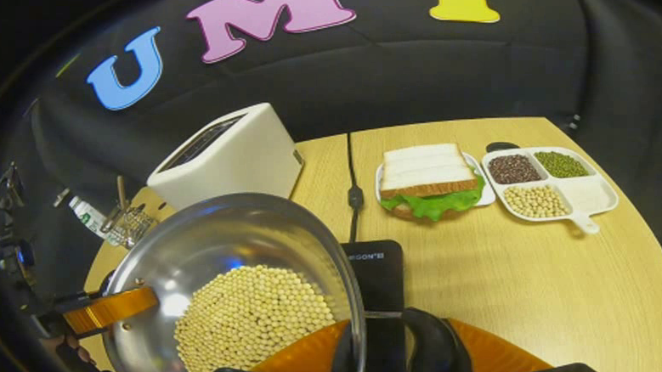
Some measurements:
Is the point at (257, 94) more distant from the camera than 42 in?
No.
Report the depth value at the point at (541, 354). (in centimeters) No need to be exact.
10 cm.
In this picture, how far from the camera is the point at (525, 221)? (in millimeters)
210 mm.
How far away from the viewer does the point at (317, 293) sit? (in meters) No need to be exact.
0.18 m.
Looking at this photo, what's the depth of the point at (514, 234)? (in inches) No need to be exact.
8 in.
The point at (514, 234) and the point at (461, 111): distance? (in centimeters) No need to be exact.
45 cm.
